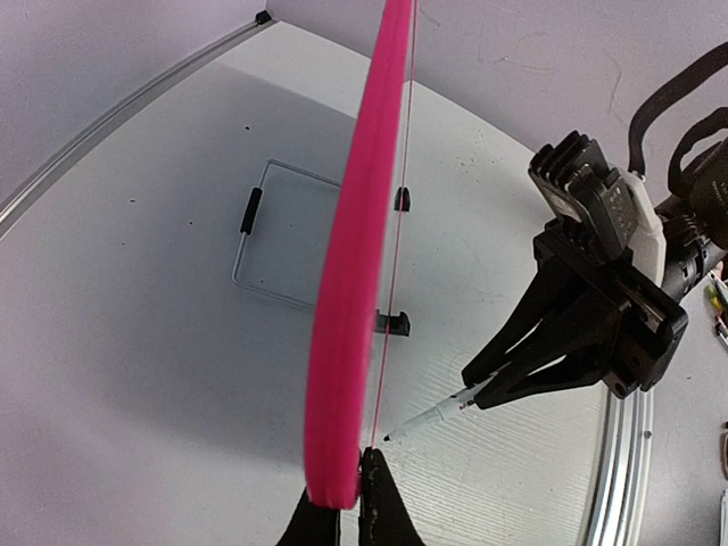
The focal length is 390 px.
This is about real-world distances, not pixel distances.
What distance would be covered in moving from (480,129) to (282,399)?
530mm

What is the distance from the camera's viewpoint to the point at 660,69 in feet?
1.440

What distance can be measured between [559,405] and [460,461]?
150 mm

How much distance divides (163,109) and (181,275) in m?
0.244

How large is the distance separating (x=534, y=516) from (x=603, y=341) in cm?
26.5

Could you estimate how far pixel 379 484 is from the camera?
2.92 inches

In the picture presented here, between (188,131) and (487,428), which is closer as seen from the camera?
(487,428)

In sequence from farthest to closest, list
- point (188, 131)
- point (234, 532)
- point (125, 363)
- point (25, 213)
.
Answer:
point (188, 131) > point (25, 213) > point (125, 363) > point (234, 532)

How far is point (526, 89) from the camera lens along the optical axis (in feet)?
1.895

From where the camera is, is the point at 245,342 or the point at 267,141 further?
the point at 267,141

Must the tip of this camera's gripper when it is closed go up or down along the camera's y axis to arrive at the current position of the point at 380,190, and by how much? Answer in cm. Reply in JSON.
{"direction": "up", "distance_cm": 6.2}

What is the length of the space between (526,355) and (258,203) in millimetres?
305

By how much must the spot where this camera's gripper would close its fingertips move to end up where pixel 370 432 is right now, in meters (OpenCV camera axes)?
(0.014, 0.092, 0.220)

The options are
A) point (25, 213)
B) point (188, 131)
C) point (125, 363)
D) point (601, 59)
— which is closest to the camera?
point (125, 363)

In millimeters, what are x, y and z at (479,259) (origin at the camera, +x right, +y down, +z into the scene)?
(151, -7, 450)

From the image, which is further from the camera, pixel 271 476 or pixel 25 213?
pixel 25 213

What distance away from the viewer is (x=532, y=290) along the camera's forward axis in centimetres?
19.0

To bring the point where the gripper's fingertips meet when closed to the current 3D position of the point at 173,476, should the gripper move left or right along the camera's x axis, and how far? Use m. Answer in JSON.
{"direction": "left", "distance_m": 0.141}

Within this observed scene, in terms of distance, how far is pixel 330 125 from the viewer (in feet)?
1.617

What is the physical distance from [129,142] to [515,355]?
1.459 feet

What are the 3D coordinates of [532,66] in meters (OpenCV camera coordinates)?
(0.299, -0.333, 0.542)

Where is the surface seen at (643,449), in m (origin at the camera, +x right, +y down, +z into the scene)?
(0.375, 0.239, 0.366)

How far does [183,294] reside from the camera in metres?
0.324

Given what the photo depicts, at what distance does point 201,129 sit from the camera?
42.7 centimetres

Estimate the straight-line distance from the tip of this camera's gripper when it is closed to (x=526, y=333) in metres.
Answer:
0.131

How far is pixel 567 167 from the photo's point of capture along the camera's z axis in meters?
0.121

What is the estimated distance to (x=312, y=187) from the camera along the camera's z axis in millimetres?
429
